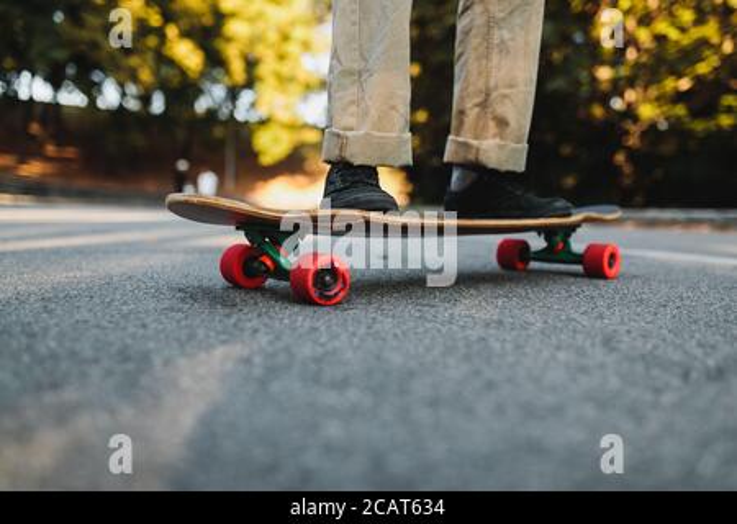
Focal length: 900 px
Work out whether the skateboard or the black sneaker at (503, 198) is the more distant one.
The black sneaker
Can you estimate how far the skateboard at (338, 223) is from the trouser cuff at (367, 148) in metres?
0.13 meters
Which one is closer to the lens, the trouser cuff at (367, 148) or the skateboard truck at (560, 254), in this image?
The trouser cuff
